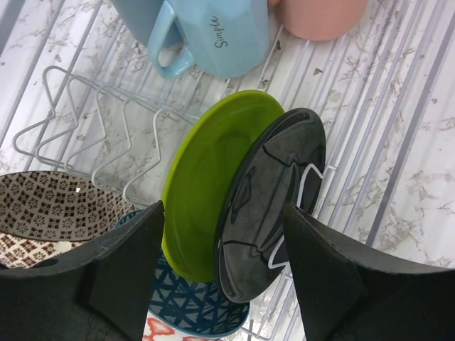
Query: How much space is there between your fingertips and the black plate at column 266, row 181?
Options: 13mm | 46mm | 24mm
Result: 46mm
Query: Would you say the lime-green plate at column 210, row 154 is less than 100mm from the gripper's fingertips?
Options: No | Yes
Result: Yes
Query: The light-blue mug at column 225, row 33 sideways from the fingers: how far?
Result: Right: 2mm
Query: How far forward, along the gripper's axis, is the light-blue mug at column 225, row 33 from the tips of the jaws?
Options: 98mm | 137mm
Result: 137mm
